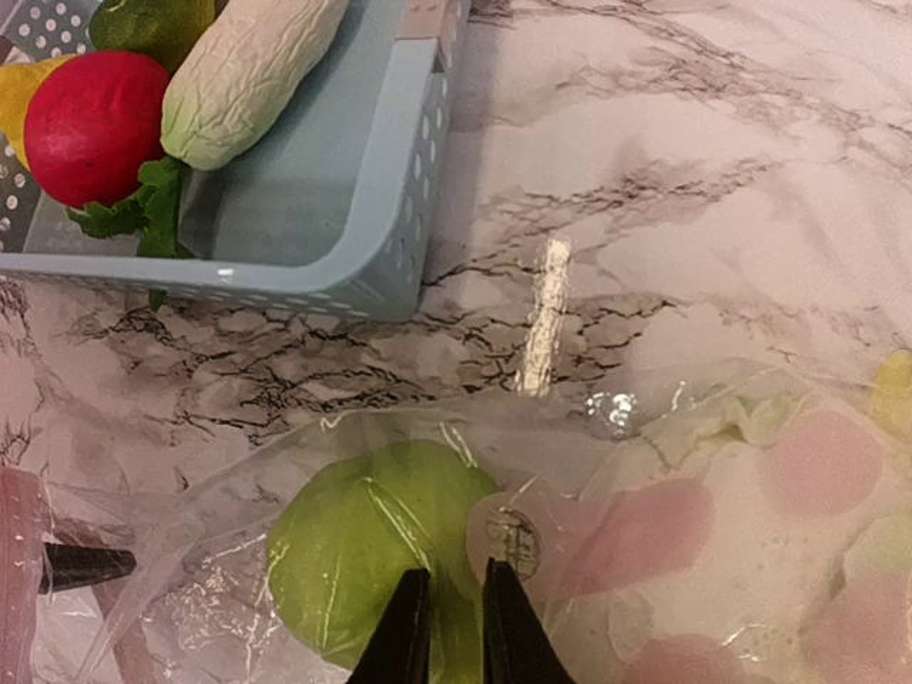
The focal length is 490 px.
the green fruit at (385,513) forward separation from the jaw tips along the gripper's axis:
12 mm.
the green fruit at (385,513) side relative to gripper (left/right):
Left.
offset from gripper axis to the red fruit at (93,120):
Left 145 mm, up 100 mm.
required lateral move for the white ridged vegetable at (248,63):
Left.
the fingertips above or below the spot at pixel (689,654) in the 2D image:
Above.
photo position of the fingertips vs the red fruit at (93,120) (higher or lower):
Lower.
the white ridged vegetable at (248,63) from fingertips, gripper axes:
Left 79 mm, up 112 mm, forward 132 mm.
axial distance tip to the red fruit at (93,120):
113 mm.
